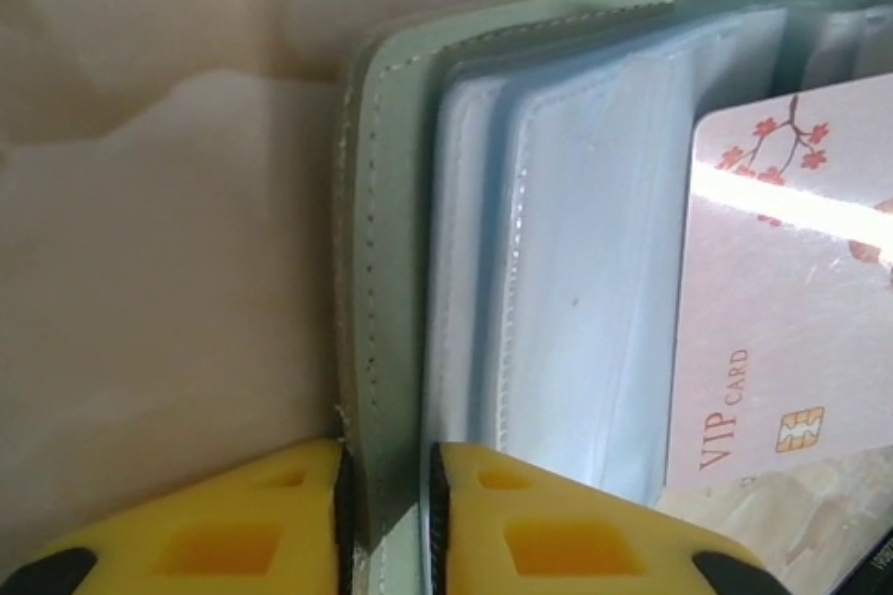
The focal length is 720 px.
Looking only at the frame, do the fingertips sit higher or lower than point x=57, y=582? Higher
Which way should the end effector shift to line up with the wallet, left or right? Right
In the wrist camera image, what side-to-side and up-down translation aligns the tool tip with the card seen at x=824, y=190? 0.068 metres right, 0.026 metres up
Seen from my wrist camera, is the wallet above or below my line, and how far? 0.046 metres up
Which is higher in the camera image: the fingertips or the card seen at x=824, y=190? The card seen at x=824, y=190
